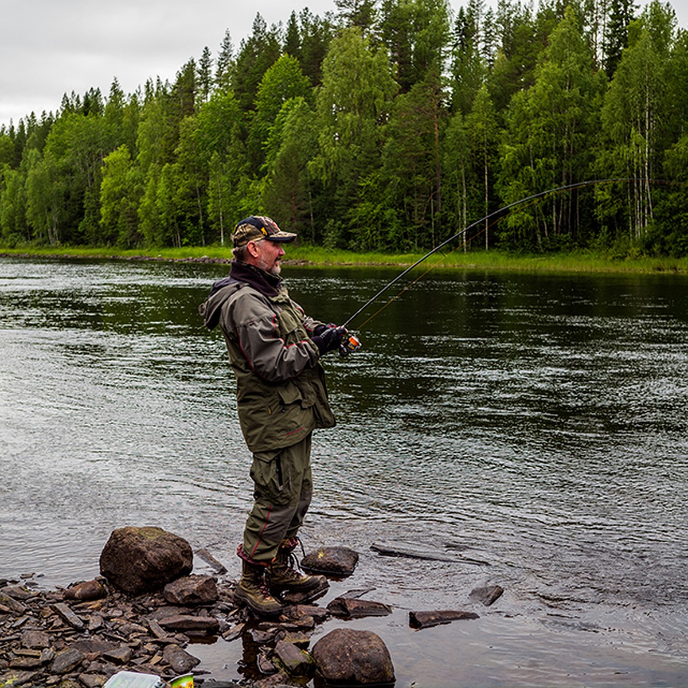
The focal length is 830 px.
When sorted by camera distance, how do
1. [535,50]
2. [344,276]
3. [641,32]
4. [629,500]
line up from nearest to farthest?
[629,500] → [344,276] → [641,32] → [535,50]

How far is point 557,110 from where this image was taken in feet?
167

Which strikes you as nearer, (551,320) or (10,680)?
(10,680)

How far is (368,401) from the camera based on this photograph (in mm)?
10703

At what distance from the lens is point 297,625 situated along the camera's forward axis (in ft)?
14.6

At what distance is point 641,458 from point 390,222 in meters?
52.5

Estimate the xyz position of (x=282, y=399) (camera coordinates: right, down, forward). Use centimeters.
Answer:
(-33, 30, 453)

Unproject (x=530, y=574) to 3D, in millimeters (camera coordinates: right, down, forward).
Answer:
(1153, 1423, 5113)

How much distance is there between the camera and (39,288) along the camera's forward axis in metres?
34.3

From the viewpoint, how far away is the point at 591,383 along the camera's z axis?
11.7 m

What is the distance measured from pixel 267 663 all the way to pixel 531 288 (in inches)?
1094

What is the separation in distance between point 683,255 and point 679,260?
1729 mm

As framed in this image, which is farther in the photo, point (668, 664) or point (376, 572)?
point (376, 572)

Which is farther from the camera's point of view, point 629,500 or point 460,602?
point 629,500

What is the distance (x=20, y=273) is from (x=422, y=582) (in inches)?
1885

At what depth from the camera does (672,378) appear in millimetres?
12055

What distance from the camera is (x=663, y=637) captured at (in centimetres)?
431

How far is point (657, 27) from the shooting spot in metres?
49.4

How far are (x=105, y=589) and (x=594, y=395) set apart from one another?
7.77m

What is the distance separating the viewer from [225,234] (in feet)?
252

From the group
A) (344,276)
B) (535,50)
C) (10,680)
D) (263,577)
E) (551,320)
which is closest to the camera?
(10,680)

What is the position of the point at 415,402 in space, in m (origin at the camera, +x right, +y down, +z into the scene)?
(0.92, 0.75, 10.56)

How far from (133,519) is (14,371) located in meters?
7.77
